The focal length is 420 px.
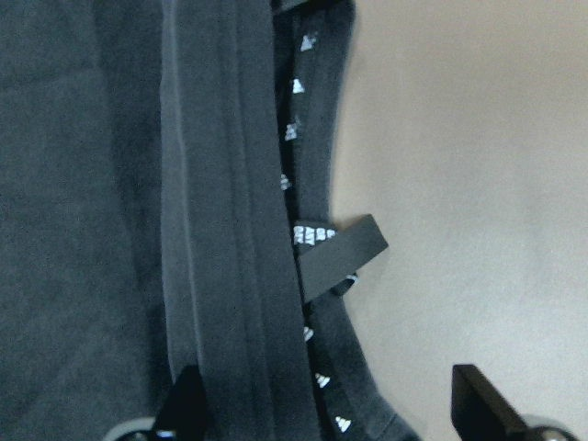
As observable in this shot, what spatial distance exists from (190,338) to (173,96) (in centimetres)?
8.6

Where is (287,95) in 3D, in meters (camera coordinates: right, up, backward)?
(-0.004, 0.057, -0.194)

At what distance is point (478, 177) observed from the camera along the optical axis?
0.21 m

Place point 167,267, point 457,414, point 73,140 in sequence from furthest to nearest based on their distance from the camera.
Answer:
point 73,140 > point 167,267 > point 457,414

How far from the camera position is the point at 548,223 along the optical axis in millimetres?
215

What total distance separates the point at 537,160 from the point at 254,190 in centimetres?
15.5

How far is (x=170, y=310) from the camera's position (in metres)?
0.16

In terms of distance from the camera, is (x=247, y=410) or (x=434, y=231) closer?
(x=247, y=410)

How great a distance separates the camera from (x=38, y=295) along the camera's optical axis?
168 mm

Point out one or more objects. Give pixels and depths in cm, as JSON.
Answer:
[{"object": "small black tag", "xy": [342, 253], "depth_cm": 18.5}, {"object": "hem strip", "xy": [231, 184], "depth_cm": 15.2}]

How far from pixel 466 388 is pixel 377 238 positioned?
80mm

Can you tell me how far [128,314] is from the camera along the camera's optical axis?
0.18m

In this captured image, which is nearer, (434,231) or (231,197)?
(231,197)

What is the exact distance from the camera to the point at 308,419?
0.15 meters

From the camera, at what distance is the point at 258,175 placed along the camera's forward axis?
158 mm

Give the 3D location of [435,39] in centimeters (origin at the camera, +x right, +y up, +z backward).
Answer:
(7.2, 9.2, -21.8)

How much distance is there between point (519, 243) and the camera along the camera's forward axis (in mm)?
212

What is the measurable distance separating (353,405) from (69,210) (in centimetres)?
14.7
